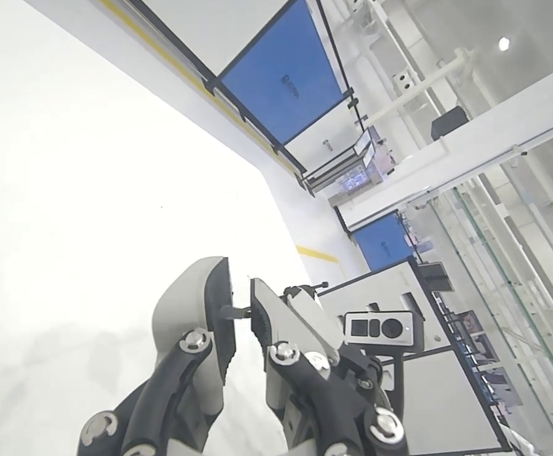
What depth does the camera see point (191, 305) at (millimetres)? Approx. 100 mm.
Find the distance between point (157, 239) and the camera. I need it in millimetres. Approx. 295 mm.
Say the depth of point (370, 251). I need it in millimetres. Approx. 4363 mm.
